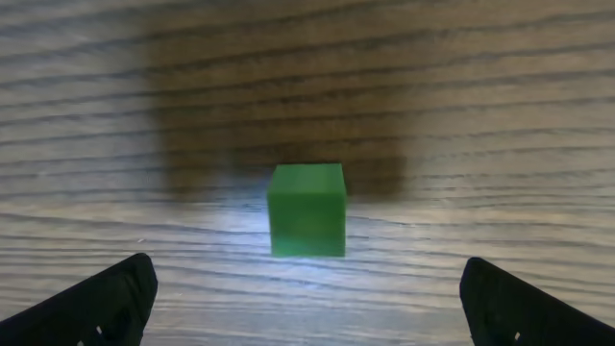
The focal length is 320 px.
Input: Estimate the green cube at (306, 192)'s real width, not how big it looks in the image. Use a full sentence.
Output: Measured across, the green cube at (306, 192) comes to 2.6 cm.
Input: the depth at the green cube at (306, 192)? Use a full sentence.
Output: The z-distance from the camera to the green cube at (306, 192) is 10.3 cm.
